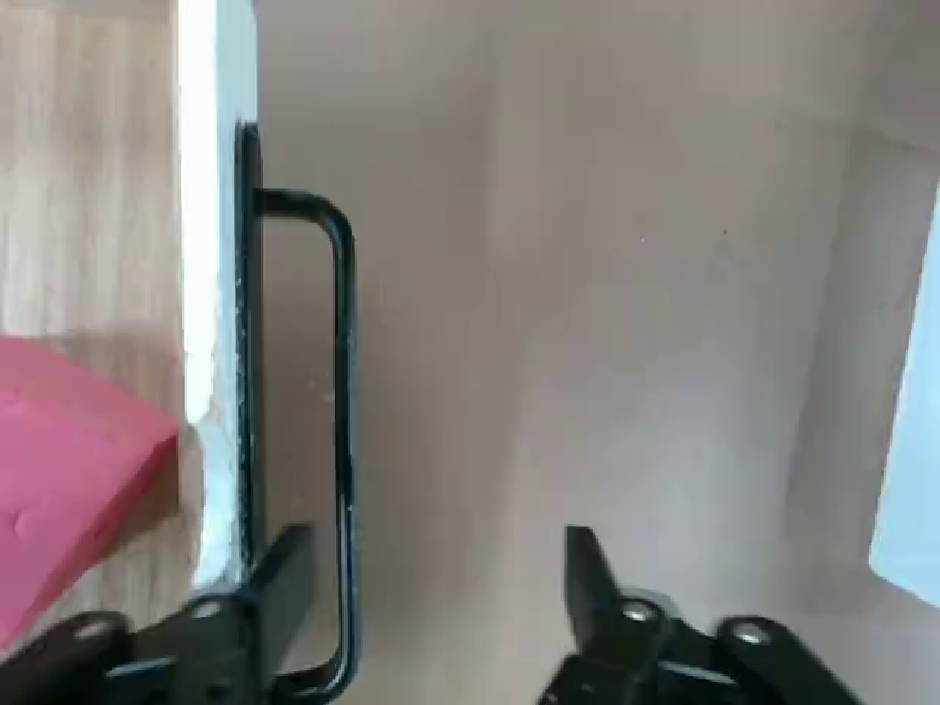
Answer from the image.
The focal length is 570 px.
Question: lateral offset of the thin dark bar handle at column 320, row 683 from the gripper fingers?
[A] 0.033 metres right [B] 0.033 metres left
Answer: B

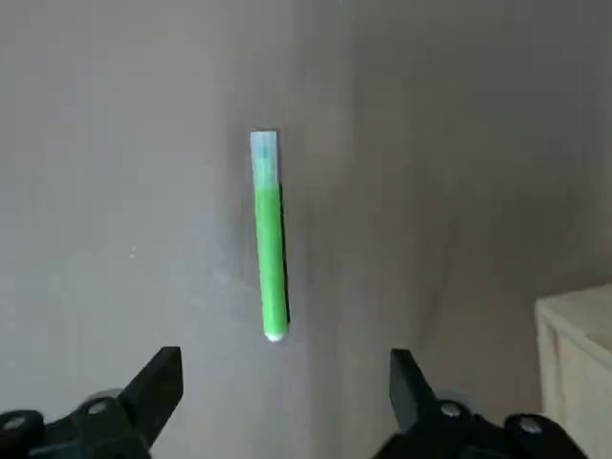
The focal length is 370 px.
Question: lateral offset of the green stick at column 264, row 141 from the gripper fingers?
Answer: 0.018 metres left

